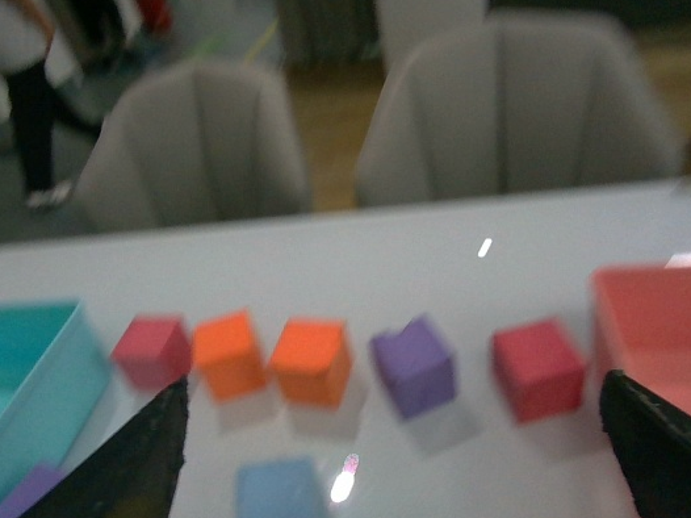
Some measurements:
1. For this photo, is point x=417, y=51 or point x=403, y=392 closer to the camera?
point x=403, y=392
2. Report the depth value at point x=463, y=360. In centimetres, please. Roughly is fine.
53 centimetres
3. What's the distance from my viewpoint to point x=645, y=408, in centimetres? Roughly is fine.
9 centimetres
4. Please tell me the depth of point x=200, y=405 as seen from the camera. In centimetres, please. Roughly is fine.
54 centimetres
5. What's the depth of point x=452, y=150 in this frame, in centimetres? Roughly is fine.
91 centimetres
